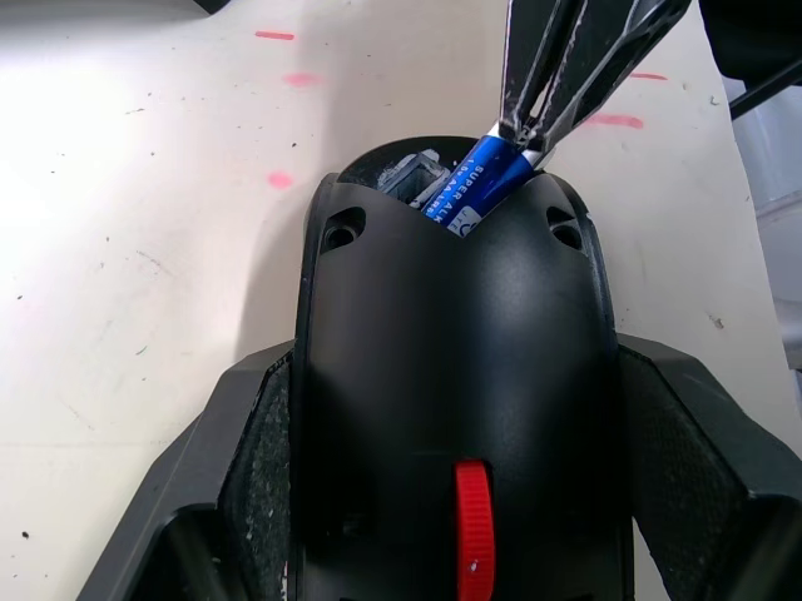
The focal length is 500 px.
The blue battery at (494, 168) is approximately 1.1 centimetres in width.
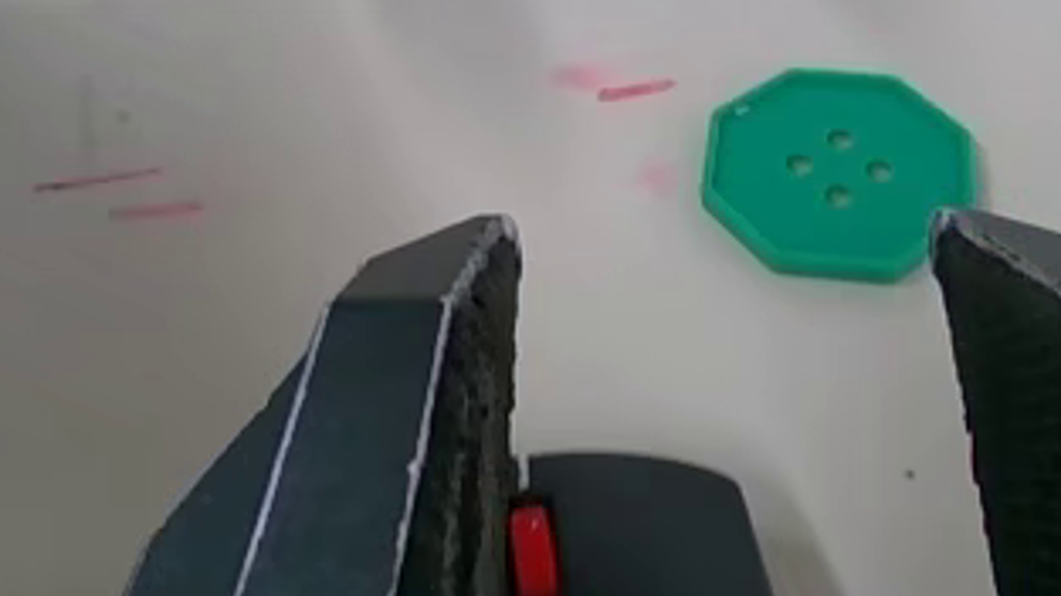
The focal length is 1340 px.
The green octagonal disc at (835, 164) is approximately 4.5 centimetres in width.
